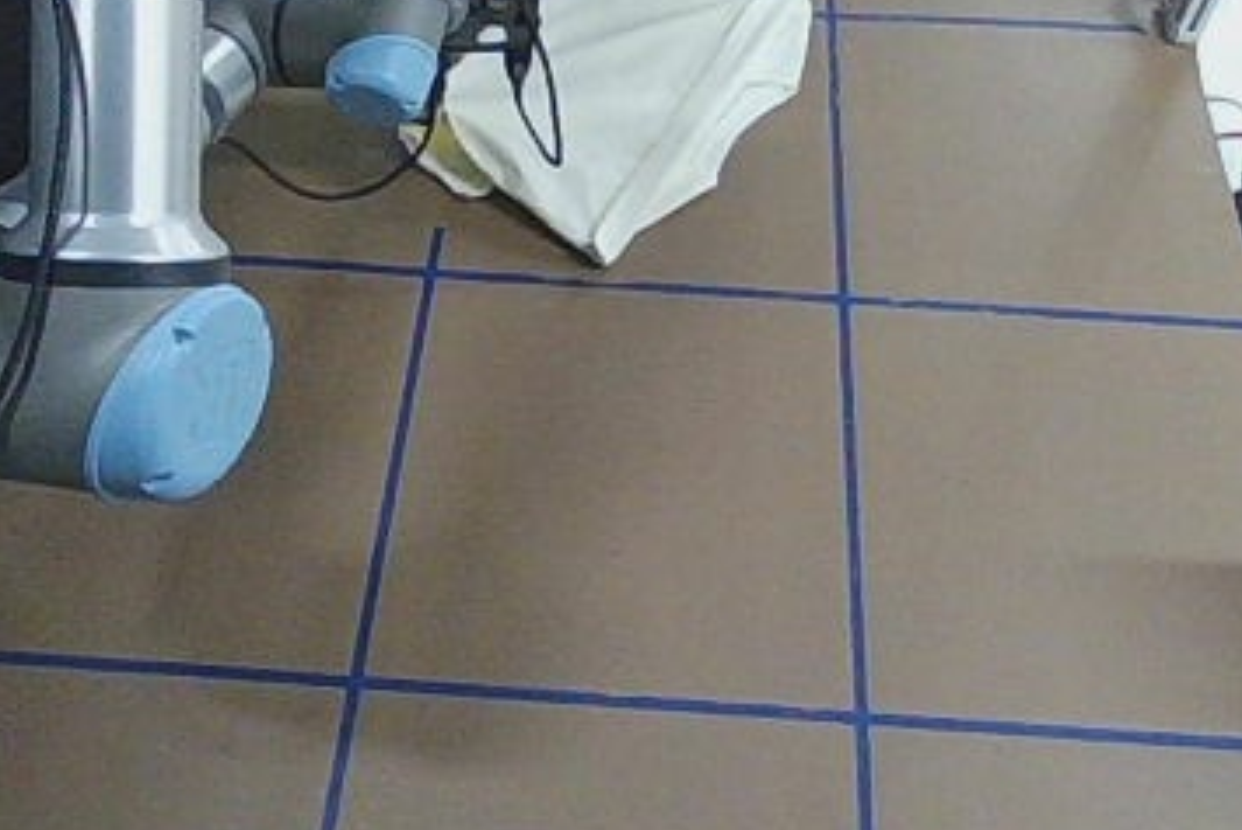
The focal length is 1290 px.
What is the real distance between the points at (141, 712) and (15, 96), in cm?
66.6
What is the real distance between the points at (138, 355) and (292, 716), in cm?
47.0
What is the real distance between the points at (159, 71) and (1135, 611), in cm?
85.5
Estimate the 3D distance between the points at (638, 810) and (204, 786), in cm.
32.8
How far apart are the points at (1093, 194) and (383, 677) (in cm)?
83.8
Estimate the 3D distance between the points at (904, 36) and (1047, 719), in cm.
76.8
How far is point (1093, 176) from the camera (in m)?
1.323
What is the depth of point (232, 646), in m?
1.037
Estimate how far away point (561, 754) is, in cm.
98.5
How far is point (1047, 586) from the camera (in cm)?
106.6
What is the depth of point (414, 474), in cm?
112.4
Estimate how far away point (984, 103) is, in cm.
138.7
